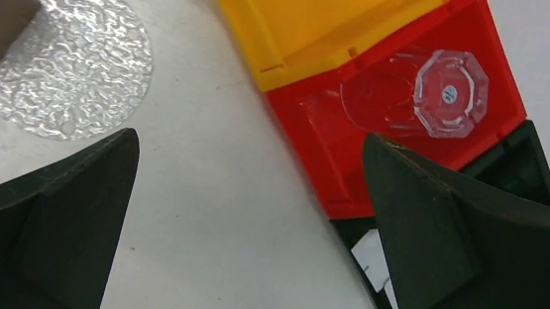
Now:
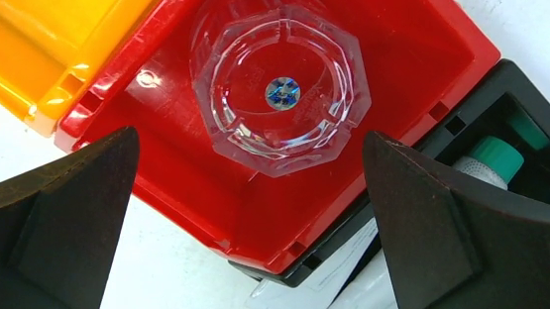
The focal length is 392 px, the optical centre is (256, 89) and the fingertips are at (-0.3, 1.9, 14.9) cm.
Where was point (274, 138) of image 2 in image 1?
[439, 117]
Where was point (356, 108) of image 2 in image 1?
[478, 113]
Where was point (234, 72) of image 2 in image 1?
[433, 75]
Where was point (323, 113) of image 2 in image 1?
[462, 111]
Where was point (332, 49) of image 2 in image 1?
[476, 80]
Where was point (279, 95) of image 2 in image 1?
[448, 95]
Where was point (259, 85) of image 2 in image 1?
[441, 86]
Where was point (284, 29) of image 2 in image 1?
[461, 62]
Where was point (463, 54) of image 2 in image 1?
[511, 111]
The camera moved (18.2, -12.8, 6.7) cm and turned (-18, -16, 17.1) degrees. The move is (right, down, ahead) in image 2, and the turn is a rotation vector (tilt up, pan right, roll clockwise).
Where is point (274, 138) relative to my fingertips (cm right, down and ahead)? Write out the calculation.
Match in image 1: (439, 117)
Lens distortion: small
Without the rotation = (439, 117) rotated by (18, 16, -17.1) degrees = (592, -105)
Parallax in x = 592 - 274 = 318 px
Pixels from centre = 592 - 256 = 336 px
Depth = (focal length * move right - pixels from centre * move ahead) / parallax = (392 * 18.2 - 336 * 6.7) / 318 = (7134.4 - 2251.2) / 318 = 4883.2 / 318 = 15.4 cm
Right of the camera = (x - centre x) * depth / focal length = (274 - 256) * 15.4 / 392 = 0.7 cm
Down from the camera = (y - centre y) * depth / focal length = (138 - 89) * 15.4 / 392 = 1.9 cm
Offset = (right, down, depth) - fingertips = (0.7, 1.9, 15.4) - (-0.3, 1.9, 14.9) = (1.0, 0.0, 0.5) cm
Between the fingers? yes
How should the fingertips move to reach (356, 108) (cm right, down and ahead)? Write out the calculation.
Match in image 1: (478, 113)
Lens distortion: small
Without the rotation = (478, 113) rotated by (18, 16, -17.1) degrees = (653, -131)
Parallax in x = 653 - 356 = 297 px
Pixels from centre = 653 - 256 = 397 px
Depth = (focal length * move right - pixels from centre * move ahead) / parallax = (392 * 18.2 - 397 * 6.7) / 297 = (7134.4 - 2659.9) / 297 = 4474.5 / 297 = 15.1 cm
Right of the camera = (x - centre x) * depth / focal length = (356 - 256) * 15.1 / 392 = 3.9 cm
Down from the camera = (y - centre y) * depth / focal length = (108 - 89) * 15.1 / 392 = 0.7 cm
Offset = (right, down, depth) - fingertips = (3.9, 0.7, 15.1) - (-0.3, 1.9, 14.9) = (4.2, -1.2, 0.2) cm
Between the fingers? maybe
